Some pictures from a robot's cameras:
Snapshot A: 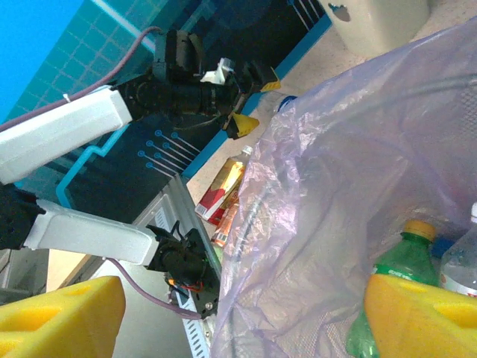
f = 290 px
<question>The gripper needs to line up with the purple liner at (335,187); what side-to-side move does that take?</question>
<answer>Measured left/right from the fingertips, the purple liner at (335,187) sits 77 millimetres right.</answer>
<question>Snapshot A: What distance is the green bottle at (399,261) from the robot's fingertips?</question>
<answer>The distance separating the green bottle at (399,261) from the fingertips is 274 millimetres.</answer>
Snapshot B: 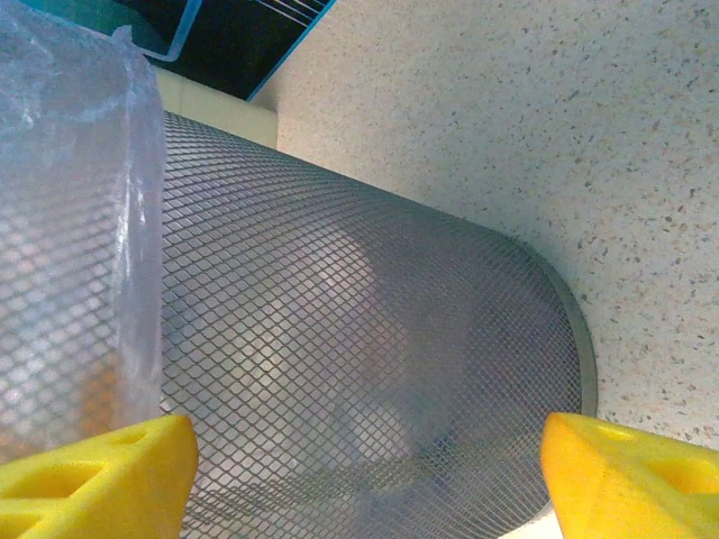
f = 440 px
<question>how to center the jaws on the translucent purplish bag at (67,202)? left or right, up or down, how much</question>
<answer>To point right at the translucent purplish bag at (67,202), I need to shift 73 millimetres left and 41 millimetres up.</answer>
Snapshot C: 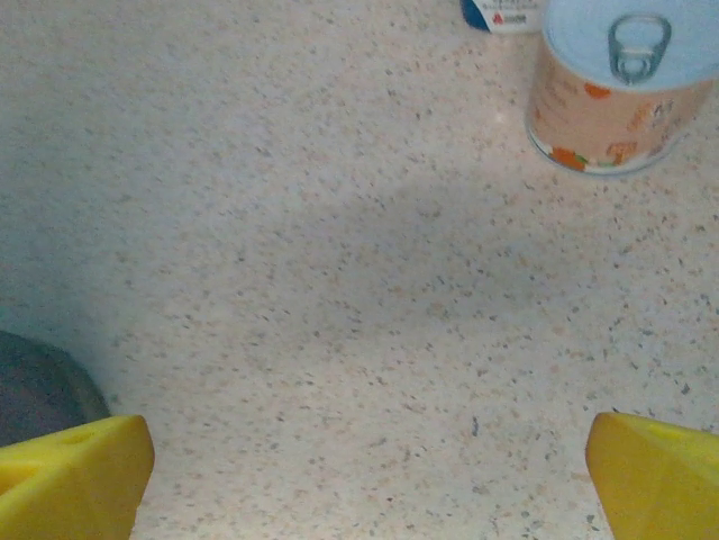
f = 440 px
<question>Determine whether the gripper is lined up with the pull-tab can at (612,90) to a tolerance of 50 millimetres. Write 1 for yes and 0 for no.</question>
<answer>0</answer>
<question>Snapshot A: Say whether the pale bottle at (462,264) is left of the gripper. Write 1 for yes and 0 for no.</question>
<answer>0</answer>
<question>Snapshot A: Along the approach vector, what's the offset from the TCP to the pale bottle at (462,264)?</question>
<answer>The along-axis distance from the fingertips to the pale bottle at (462,264) works out to 142 millimetres.</answer>
